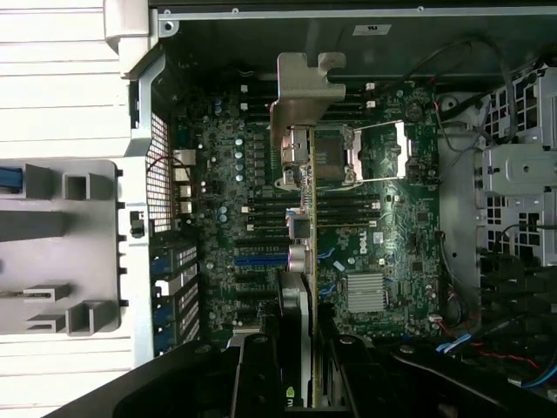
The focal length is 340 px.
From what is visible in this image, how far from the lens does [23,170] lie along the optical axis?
0.370 meters

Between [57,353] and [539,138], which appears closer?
[539,138]

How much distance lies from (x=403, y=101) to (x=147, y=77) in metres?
0.287

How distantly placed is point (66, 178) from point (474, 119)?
1.590 ft

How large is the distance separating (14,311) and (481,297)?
0.538m

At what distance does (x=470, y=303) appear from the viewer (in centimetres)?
40.5

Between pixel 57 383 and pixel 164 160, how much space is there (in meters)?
0.313

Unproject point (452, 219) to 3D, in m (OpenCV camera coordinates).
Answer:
(0.216, 0.008, 0.420)

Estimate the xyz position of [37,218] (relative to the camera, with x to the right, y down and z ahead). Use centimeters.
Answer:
(-25.5, 0.5, 36.1)

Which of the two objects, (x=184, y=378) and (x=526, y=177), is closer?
(x=184, y=378)

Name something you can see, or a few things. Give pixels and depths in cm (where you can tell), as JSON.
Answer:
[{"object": "gpu", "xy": [303, 218]}, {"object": "motherboard", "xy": [392, 235], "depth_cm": 40.3}, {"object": "processor socket", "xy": [336, 156], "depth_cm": 39.8}]

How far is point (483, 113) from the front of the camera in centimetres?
41.5

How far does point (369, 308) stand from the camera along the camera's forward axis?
400 millimetres

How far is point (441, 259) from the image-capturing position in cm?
40.5

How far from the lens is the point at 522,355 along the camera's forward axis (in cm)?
33.4

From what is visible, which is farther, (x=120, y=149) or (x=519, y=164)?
(x=120, y=149)

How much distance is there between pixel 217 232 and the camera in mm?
398

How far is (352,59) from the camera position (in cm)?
35.4
